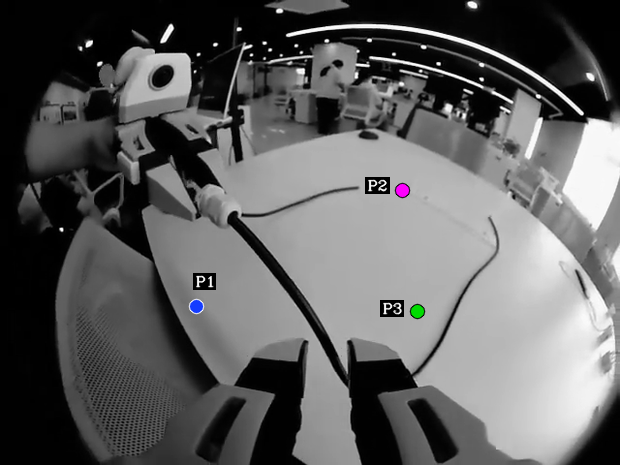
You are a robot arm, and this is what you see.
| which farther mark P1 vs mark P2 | mark P2 |
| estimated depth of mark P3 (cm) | 27.0 |
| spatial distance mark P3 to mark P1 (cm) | 32.7 |
